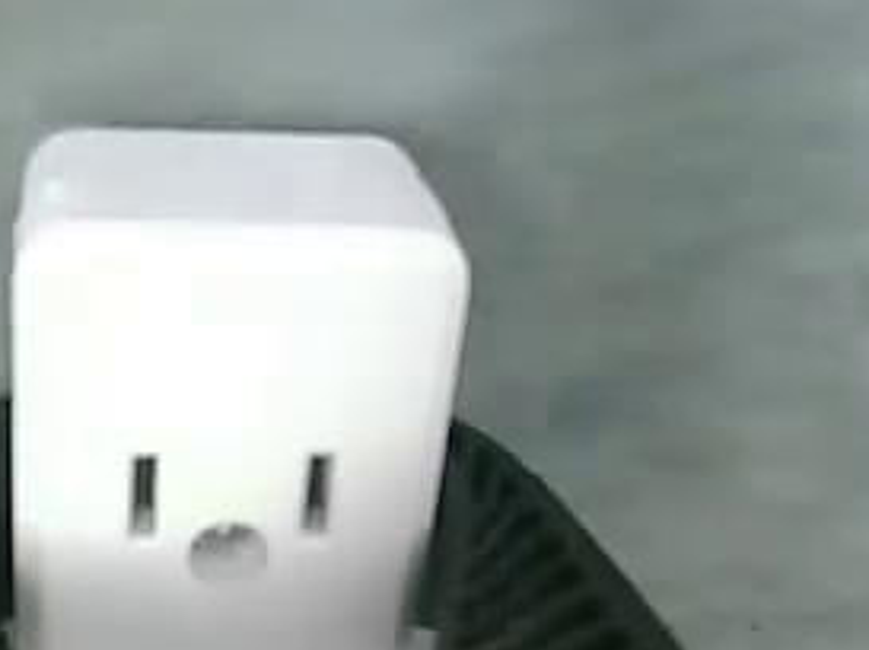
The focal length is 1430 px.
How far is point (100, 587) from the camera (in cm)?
10.9
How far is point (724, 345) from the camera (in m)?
0.14
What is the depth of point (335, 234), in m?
0.10
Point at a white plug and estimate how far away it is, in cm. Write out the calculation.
Pixel: (237, 301)
Opposite edges: (14, 485), (437, 485)
Span in the image = 437 - 14 = 423 px
Actual span ~ 3.2 cm
Depth = focal length * actual span / span in the image = 1430 * 3.2 / 423 = 10.8 cm
